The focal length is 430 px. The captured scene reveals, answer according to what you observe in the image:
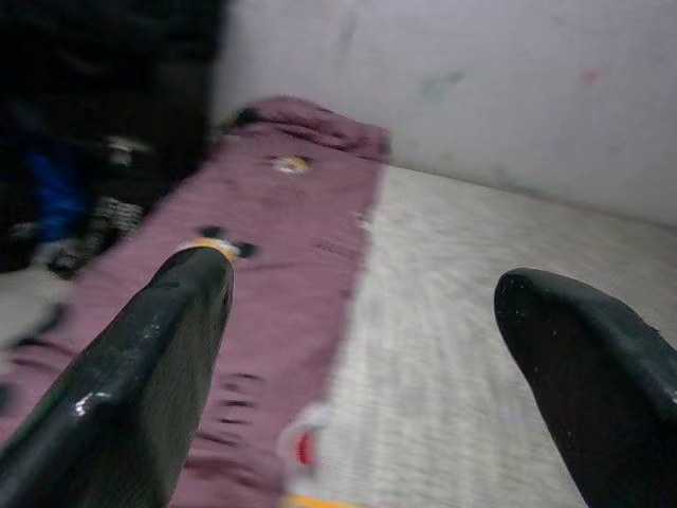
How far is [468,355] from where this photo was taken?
66.2cm

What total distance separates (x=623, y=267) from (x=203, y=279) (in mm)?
1205

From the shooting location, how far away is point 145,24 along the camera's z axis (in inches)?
35.49

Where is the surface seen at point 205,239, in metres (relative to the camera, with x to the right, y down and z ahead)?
(-0.243, -0.026, 0.772)

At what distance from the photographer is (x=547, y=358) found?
0.273ft

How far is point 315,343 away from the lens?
0.58 metres

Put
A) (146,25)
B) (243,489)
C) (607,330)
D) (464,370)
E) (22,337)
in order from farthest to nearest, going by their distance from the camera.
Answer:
(146,25)
(464,370)
(22,337)
(243,489)
(607,330)

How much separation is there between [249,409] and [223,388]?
0.134 feet

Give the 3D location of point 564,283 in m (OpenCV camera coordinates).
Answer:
(0.045, 0.006, 0.086)

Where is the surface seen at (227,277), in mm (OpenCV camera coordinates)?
(-26, 5, 100)

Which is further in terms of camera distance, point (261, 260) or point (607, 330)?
point (261, 260)

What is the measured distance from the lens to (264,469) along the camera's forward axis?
1.358ft

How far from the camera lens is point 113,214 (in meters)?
1.05

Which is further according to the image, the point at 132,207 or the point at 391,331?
the point at 132,207

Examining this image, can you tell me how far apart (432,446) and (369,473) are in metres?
0.09

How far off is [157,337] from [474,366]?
0.64 metres

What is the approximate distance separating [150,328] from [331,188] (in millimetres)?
982

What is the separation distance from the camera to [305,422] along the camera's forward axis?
47.5cm

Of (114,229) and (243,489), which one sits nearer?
(243,489)

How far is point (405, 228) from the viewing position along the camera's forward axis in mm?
999

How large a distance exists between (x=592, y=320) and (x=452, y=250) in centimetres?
90.0

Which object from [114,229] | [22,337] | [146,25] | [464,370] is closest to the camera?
[22,337]

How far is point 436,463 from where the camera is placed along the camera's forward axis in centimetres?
49.2
